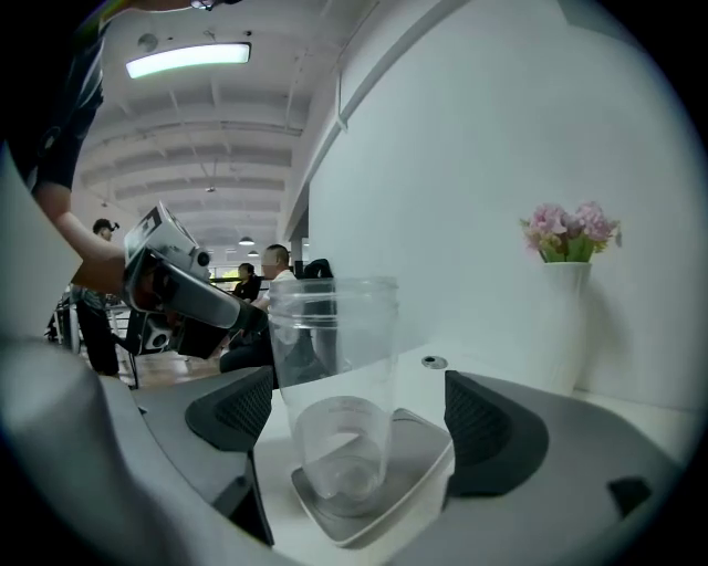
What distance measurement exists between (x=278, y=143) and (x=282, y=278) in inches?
113.01

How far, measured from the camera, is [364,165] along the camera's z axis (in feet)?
2.498

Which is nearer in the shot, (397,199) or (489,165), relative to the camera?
(489,165)

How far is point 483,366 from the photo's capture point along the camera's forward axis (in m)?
0.313

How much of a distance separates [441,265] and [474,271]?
0.096m

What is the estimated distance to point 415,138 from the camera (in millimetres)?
465

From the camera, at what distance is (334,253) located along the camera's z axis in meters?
1.152

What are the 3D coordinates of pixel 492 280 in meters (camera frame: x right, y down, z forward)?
(0.317, -0.008, 0.316)

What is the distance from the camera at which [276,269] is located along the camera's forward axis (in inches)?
48.55

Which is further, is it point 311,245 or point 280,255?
point 311,245

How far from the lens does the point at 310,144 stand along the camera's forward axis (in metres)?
1.532

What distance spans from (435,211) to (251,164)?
392.8 cm

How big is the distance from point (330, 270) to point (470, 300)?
97.7 centimetres

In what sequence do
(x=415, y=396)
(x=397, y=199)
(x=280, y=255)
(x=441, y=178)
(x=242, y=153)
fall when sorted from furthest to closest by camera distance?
(x=242, y=153) → (x=280, y=255) → (x=397, y=199) → (x=441, y=178) → (x=415, y=396)

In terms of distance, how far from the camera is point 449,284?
1.383 ft

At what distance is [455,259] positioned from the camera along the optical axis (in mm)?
403

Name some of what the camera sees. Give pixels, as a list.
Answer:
- coaster [427, 448]
- cup [334, 375]

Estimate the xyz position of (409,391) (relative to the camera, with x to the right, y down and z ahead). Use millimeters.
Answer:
(107, 207, 278)
